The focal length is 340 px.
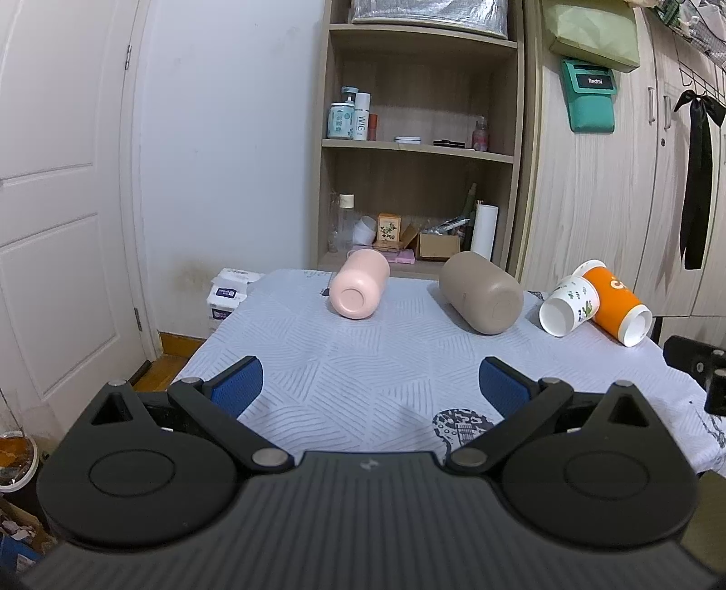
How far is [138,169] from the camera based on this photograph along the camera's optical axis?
110.1 cm

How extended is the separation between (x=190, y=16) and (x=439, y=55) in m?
0.99

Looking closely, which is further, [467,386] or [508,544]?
[467,386]

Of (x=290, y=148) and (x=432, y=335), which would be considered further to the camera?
(x=290, y=148)

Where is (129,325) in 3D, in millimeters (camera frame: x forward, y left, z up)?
(1176, 1014, -197)

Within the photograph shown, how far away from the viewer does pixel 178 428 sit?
0.265ft

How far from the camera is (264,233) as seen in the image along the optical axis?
118.0 cm

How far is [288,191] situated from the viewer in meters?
1.12

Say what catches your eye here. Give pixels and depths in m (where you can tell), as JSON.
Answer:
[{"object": "plain white wall", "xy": [227, 136], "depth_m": 1.065}, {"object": "white panelled door", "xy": [55, 236]}]

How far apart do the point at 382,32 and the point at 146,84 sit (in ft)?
3.32

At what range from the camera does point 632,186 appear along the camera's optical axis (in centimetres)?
63.0

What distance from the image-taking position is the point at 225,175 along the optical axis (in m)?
1.11

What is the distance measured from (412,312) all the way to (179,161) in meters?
1.15

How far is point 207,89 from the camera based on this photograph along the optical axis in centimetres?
100.1

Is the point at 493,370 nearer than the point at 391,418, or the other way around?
the point at 493,370

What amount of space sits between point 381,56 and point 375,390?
93.1cm

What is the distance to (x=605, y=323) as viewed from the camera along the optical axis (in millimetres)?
376

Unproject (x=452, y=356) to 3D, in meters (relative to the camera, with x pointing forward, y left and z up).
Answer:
(0.331, -0.086, -0.079)
